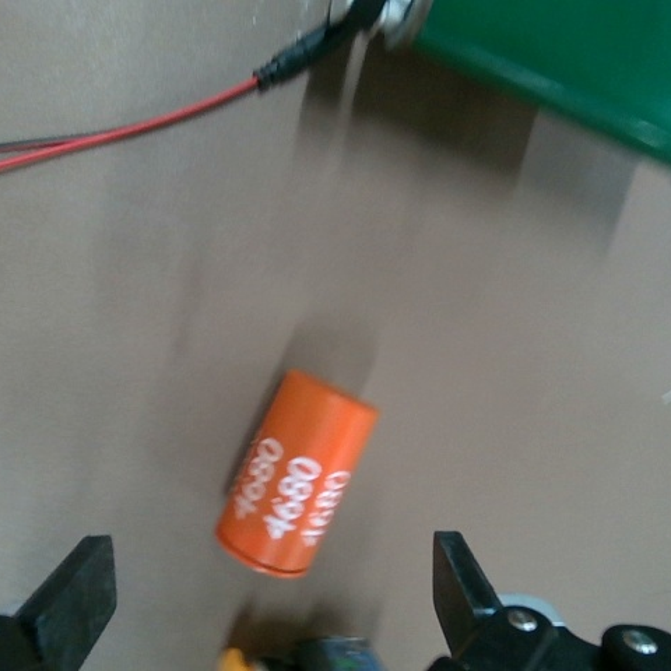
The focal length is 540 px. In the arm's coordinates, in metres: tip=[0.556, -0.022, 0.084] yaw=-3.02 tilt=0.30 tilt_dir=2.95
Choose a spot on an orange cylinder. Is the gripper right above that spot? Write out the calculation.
Orange cylinder: at (313, 434)
Going straight down, the gripper lands at: (230, 440)
Error right in the picture ≈ 0.029 m
Error up in the picture ≈ 0.014 m
Picture right, in the arm's axes = (cos(yaw), sin(yaw)) = (cos(-3.02), sin(-3.02)) = (-0.993, -0.121)
Picture up, in the arm's axes = (-sin(yaw), cos(yaw)) = (0.121, -0.993)
Move = error right × picture right + error up × picture up = 0.029 × (-0.993, -0.121) + 0.014 × (0.121, -0.993) = (-0.027, -0.017) m
New position = tip + move = (0.556, -0.022) + (-0.027, -0.017) = (0.529, -0.039) m
Distance to move = √((-0.027)² + (-0.017)²) = 0.032 m
Lined up (within 0.02 m)? 0.032 ≥ 0.02, so no
